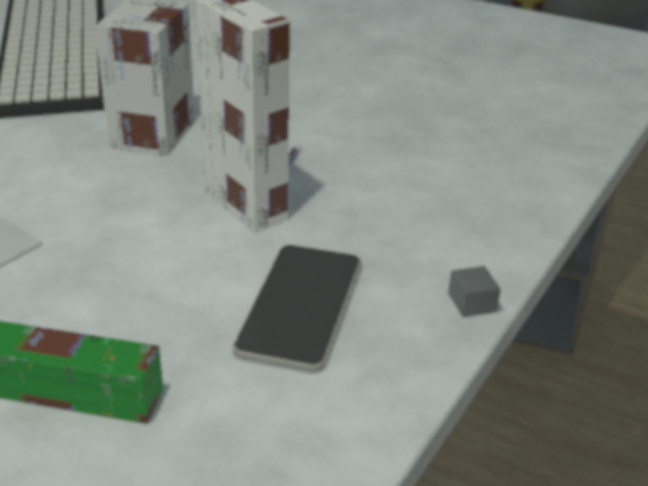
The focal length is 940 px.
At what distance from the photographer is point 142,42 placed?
89.2cm

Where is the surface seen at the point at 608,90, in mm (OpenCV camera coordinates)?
(316, -168, 1102)

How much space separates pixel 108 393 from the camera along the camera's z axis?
24.89 inches

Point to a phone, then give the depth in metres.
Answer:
[298,309], 0.743 metres

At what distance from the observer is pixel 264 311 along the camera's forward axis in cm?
74.0

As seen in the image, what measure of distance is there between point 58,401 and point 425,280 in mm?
320

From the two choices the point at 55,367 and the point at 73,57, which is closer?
the point at 55,367

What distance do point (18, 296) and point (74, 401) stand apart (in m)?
0.15

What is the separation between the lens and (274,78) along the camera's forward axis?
0.78 metres

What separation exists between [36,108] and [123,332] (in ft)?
1.31

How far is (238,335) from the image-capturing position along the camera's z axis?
0.71 m

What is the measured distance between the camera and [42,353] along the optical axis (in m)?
0.64

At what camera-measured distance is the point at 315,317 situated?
0.74 m

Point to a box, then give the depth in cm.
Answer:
(37, 366), 63.0 cm

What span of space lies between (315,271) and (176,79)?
11.16 inches

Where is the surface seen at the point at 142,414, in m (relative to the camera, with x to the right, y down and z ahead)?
(-0.126, 0.119, 0.638)

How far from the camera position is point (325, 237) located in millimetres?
844
